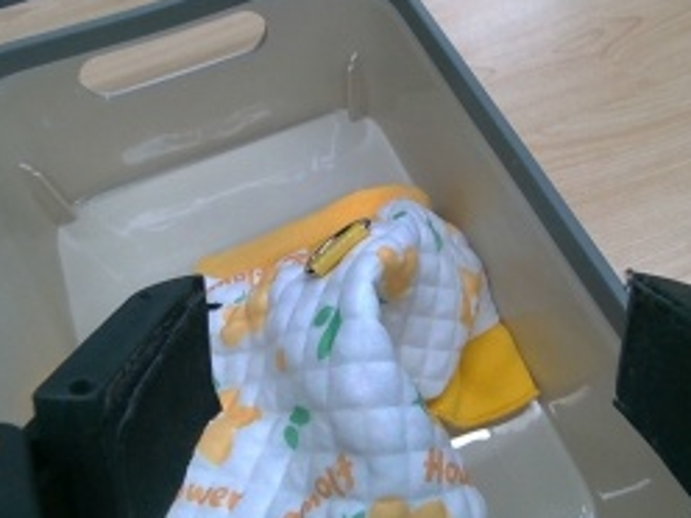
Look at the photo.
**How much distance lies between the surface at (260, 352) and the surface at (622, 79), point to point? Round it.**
26 cm.

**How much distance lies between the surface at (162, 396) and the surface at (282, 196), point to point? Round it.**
23 cm.

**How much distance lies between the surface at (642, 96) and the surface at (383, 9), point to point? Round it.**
16 cm.

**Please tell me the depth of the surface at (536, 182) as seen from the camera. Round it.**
19 cm.

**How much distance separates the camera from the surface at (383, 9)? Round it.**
26 cm.

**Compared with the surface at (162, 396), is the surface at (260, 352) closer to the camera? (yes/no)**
No.

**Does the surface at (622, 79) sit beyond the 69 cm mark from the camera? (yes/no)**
No.

